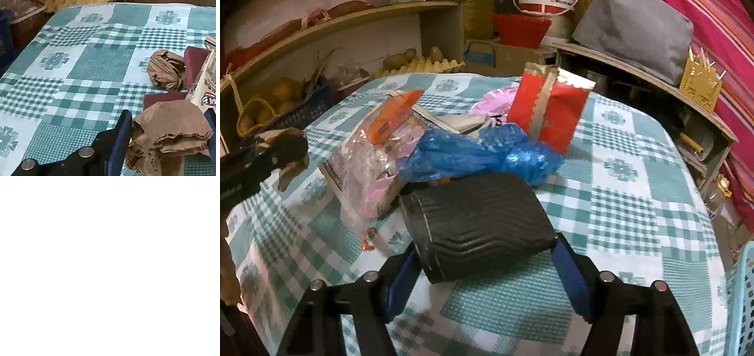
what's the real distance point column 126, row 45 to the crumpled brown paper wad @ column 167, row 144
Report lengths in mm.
241
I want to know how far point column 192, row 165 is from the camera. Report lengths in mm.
160
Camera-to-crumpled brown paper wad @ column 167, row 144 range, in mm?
92
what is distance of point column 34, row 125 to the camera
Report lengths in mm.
222
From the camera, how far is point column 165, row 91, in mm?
232
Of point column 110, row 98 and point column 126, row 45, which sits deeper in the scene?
point column 126, row 45
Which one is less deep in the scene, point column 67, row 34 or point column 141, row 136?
point column 141, row 136
